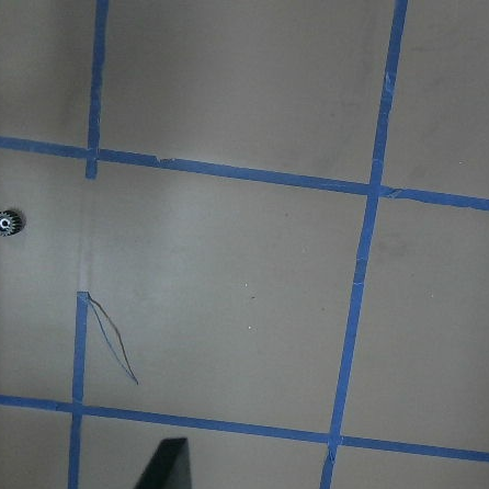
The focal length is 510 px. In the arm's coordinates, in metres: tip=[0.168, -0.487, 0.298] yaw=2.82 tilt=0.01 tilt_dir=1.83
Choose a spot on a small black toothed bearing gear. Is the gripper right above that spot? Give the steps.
Small black toothed bearing gear: pixel (8, 222)
Where the gripper would land: (315, 286)
Error right in the image ~ -0.268 m
Error up in the image ~ 0.066 m
Image right, in the arm's axes = (cos(yaw), sin(yaw)) = (cos(2.82), sin(2.82)) = (-0.949, 0.316)
Image up, in the arm's axes = (-sin(yaw), cos(yaw)) = (-0.316, -0.949)
Move = error right * image right + error up * image up = -0.268 * (-0.949, 0.316) + 0.066 * (-0.316, -0.949) = (0.233, -0.147) m
Goal = tip + move = (0.168, -0.487) + (0.233, -0.147) = (0.401, -0.634) m
Distance to move = sqrt(0.233**2 + (-0.147)**2) = 0.275 m
Lined up (within 0.02 m)? 0.275 >= 0.02, so no
